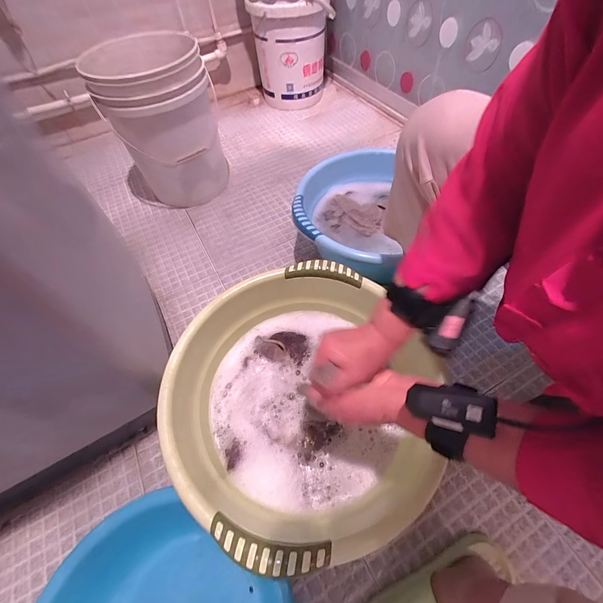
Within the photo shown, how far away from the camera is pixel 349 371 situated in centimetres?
35.3

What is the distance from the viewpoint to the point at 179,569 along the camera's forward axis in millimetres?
485

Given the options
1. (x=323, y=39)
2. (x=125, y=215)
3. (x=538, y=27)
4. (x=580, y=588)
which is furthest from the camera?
(x=323, y=39)

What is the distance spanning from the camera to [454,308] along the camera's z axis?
353 millimetres

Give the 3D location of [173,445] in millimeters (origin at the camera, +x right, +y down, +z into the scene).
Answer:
(-183, 206, 428)

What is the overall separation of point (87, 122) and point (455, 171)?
4.662 ft

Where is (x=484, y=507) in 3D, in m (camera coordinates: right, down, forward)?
(0.321, 0.361, 0.522)

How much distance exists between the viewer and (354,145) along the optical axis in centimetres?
113.8

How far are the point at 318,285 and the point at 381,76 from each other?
102.4cm

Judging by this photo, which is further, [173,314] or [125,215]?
[125,215]

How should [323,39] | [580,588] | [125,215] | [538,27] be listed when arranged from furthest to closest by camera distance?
[323,39] > [125,215] > [538,27] > [580,588]

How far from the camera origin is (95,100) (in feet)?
2.37

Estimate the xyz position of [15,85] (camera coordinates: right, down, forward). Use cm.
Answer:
(-98.5, -74.3, 102.8)

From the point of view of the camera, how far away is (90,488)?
1.827 ft

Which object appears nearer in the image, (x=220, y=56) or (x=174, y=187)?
(x=174, y=187)

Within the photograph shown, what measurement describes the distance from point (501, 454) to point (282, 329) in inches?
17.12

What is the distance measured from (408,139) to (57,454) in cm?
71.5

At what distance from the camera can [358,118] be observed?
119.4 cm

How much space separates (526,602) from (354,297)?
433mm

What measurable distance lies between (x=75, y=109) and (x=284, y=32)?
32.38 inches

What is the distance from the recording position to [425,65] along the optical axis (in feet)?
3.19

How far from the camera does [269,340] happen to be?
2.013ft

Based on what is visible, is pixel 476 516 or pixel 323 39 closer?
pixel 476 516
